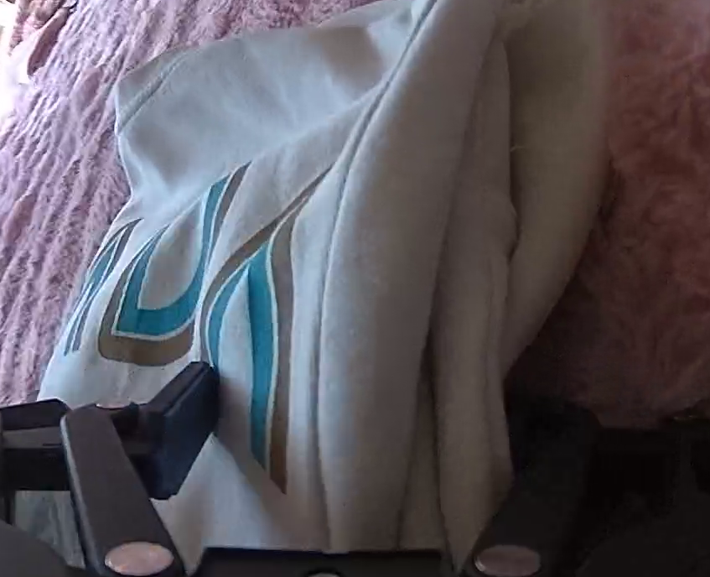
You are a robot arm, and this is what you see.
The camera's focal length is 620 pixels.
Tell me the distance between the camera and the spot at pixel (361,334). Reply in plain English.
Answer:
The camera is separated from the spot at pixel (361,334) by 8.8cm.
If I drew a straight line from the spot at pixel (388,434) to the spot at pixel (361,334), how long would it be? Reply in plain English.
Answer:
From the spot at pixel (388,434) to the spot at pixel (361,334) it is 1.5cm.
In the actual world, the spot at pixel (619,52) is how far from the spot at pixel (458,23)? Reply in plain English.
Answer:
The 3D distance between the spot at pixel (619,52) and the spot at pixel (458,23) comes to 3.4cm.
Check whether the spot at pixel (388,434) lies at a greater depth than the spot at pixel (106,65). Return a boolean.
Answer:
false
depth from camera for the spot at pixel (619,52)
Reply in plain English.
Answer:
Along the camera's viewing axis, the spot at pixel (619,52) is 10.6cm out.
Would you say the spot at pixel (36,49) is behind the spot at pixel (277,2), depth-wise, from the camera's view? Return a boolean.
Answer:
true
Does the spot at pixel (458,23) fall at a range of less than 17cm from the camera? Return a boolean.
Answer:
true
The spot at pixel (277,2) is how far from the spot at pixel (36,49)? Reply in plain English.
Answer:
The spot at pixel (277,2) lies at a distance from the spot at pixel (36,49) of about 111.1cm.
